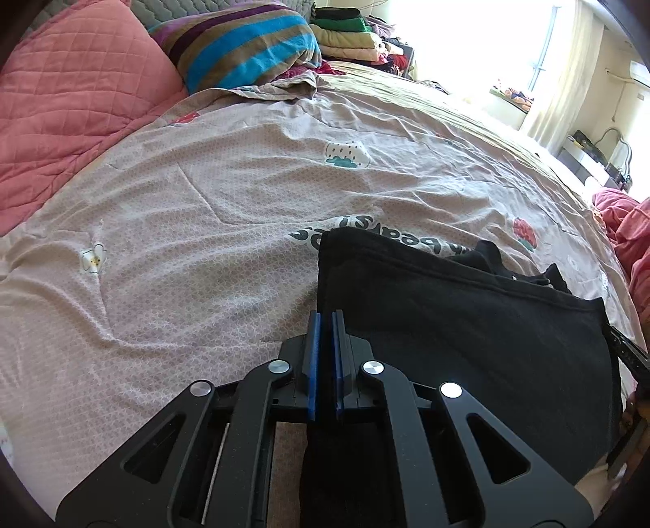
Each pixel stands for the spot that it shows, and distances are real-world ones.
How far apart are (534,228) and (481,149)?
0.255m

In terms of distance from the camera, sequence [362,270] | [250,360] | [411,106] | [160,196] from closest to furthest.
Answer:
[250,360], [362,270], [160,196], [411,106]

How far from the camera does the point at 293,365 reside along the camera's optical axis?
80 millimetres

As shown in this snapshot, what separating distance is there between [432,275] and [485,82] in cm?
286.2

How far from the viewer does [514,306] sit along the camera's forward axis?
17.1cm

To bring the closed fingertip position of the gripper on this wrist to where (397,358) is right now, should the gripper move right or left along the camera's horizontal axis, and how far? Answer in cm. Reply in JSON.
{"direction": "right", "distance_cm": 3.9}

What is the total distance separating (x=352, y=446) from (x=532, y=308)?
0.211 metres

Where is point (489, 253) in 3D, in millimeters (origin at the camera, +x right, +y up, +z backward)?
(159, 6, -204)

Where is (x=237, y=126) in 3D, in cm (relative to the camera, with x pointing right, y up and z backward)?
(-12.3, 18.6, -30.2)

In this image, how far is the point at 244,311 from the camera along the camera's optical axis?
150mm

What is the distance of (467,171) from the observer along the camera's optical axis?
35.8cm

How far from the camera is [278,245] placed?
18.1cm

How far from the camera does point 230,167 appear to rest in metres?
0.246

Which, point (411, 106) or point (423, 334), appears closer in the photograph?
point (423, 334)

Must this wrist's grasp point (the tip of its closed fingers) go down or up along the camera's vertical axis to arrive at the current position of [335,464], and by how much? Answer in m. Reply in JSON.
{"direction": "down", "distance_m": 0.056}

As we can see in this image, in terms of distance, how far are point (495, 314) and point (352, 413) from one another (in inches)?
6.04

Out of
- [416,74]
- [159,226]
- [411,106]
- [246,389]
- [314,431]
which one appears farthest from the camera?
[416,74]

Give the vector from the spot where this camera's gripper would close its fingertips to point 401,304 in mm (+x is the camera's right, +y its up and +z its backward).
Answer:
(47, 7, -13)

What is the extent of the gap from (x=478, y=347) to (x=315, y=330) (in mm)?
109

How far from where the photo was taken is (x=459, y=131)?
47.7 cm

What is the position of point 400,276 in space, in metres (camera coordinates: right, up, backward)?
(0.049, -0.011, -0.157)

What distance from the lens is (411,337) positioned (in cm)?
13.1

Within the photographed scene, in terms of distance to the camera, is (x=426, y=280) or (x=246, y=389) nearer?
(x=246, y=389)

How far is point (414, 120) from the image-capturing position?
45.9 cm

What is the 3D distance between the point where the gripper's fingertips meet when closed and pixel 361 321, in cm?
2.1

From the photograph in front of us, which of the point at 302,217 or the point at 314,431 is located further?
the point at 302,217

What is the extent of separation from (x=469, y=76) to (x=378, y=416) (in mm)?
2923
